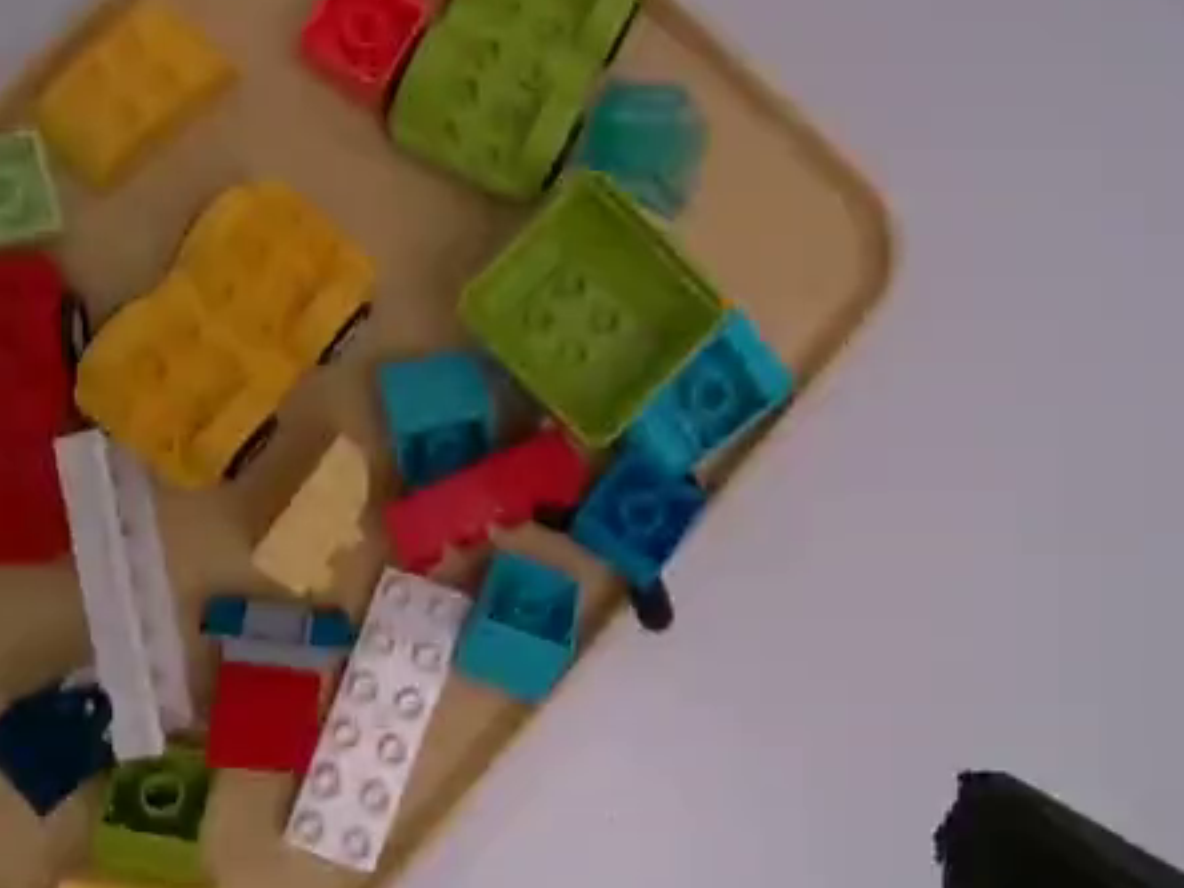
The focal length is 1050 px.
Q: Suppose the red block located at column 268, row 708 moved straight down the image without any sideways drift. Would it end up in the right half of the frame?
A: No.
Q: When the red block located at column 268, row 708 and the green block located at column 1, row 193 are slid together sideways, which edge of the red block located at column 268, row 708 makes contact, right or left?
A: Left.
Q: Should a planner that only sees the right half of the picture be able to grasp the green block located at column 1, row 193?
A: No.
